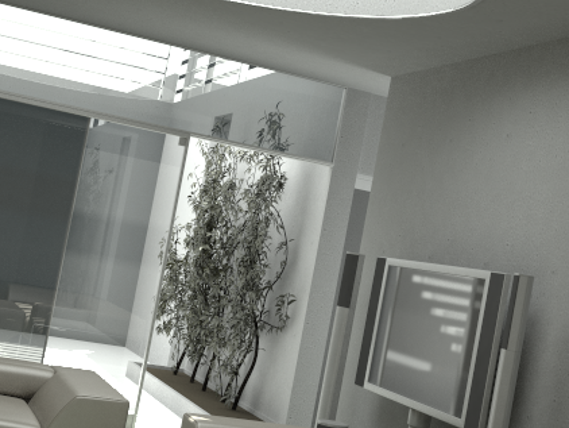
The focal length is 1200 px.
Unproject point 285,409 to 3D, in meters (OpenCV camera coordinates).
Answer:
(0.01, 1.44, 8.84)

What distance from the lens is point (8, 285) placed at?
812 centimetres

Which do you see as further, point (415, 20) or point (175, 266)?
point (175, 266)

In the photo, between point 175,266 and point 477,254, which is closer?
point 477,254

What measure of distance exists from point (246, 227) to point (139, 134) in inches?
71.6

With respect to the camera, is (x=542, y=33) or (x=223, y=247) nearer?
(x=542, y=33)

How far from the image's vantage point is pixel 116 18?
25.9 ft

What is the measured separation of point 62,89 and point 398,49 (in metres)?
2.47

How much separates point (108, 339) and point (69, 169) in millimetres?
1193

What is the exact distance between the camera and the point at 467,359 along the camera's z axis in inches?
229

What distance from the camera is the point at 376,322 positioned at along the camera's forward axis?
696 cm

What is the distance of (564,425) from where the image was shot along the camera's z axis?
5.32 m

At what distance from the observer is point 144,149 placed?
8386 mm

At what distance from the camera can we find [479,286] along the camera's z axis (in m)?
5.85

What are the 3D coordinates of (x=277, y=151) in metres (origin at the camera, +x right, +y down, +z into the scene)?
(-0.05, -0.45, 8.66)

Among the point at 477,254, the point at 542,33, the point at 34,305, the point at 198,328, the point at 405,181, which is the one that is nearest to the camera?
the point at 542,33

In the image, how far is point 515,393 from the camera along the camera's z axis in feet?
18.9

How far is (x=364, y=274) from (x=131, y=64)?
2.20m

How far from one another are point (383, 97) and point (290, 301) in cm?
169

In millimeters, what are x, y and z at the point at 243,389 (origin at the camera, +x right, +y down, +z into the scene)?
(-318, 1377, 9450)

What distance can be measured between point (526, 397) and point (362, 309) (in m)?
2.25

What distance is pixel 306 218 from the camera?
9193 mm

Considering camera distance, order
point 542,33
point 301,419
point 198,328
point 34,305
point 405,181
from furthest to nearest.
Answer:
point 198,328 → point 301,419 → point 34,305 → point 405,181 → point 542,33
